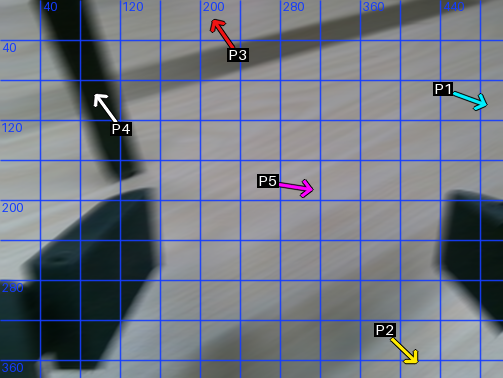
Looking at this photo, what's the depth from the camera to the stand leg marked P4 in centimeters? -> 11.1
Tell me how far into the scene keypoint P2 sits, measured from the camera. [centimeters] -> 8.8
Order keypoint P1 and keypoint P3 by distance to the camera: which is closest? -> keypoint P1
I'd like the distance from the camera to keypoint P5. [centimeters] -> 13.1
